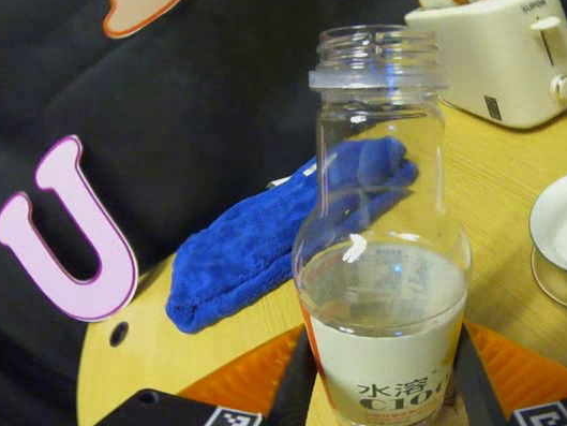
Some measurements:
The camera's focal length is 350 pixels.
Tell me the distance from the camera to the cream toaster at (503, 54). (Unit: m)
0.232 m.
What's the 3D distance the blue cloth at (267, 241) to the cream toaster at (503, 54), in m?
0.319 m.
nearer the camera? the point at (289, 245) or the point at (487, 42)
The point at (487, 42).
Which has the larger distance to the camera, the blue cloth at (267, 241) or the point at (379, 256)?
The blue cloth at (267, 241).
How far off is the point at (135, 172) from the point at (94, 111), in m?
0.117 m.
